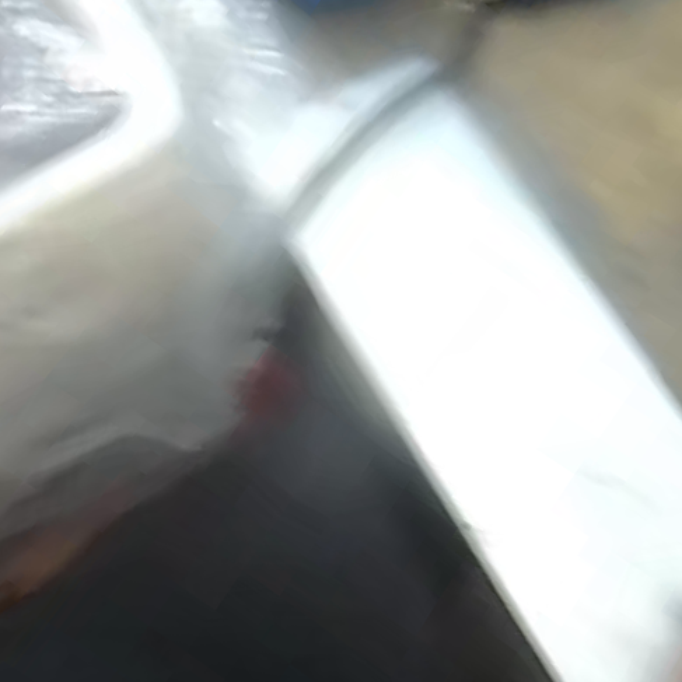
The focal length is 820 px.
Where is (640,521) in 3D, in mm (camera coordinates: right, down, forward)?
(115, 69, 309)

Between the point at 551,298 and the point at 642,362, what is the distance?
0.044 meters

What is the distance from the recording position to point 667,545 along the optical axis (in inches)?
11.89

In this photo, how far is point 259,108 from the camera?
320 mm

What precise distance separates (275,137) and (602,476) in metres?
0.187

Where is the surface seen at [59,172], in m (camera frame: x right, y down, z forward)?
(-0.088, -0.053, 0.262)

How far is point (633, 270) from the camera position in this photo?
0.336 metres

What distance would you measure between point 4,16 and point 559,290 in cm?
22.4

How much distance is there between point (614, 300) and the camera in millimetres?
332

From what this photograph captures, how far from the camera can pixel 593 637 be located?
302 mm

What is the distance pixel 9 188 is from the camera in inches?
10.21

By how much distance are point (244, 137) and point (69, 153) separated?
0.076m

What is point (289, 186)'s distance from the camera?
1.091 ft

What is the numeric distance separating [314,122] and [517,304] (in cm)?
11.2

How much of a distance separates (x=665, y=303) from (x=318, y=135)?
15.9 centimetres

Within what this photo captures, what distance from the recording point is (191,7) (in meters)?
0.298

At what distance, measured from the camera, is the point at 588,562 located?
312 millimetres

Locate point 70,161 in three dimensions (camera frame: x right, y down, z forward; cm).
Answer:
(-8.4, -5.6, 26.2)
